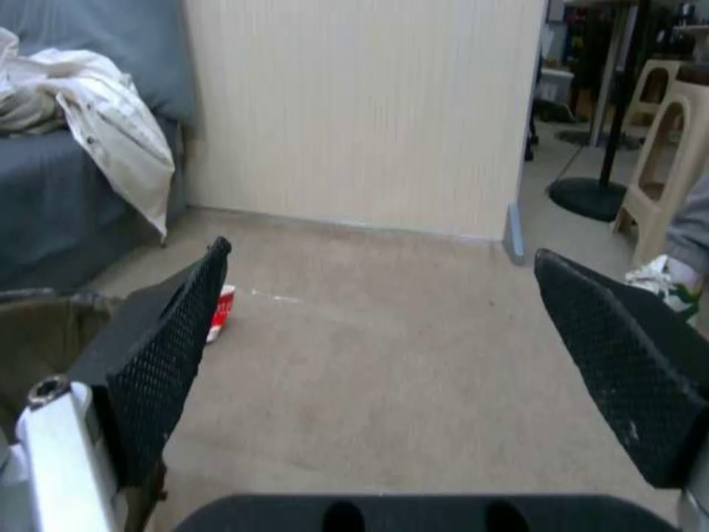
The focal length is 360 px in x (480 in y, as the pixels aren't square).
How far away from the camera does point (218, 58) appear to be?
3.953 ft

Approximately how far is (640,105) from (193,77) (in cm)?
352.9

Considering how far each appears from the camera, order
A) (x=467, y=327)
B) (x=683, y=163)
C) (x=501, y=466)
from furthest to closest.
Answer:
(x=683, y=163)
(x=467, y=327)
(x=501, y=466)

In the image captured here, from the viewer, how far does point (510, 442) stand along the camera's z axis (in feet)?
2.049

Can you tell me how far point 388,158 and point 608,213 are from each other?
910 mm

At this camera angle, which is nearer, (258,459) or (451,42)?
(258,459)

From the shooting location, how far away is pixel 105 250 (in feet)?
3.288

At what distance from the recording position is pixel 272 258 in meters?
1.118

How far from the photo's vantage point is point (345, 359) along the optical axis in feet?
2.561

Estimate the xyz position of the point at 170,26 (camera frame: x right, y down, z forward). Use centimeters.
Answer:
(-58.6, -56.0, 112.6)

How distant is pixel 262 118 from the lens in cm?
124.7

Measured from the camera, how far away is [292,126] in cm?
123.8

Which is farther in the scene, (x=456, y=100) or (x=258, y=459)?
(x=456, y=100)

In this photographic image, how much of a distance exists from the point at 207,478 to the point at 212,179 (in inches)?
38.36

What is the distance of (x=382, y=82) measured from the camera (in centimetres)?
115.3

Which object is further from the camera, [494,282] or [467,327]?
[494,282]

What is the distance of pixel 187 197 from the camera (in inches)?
54.71

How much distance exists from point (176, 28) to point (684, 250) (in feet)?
4.811

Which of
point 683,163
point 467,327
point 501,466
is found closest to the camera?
point 501,466

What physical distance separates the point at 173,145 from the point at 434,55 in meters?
0.886

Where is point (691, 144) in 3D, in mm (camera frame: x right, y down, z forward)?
(920, -247, 986)

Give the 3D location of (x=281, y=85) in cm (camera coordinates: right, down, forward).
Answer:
(-24.9, -44.7, 120.1)

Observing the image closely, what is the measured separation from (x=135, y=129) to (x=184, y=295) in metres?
1.129
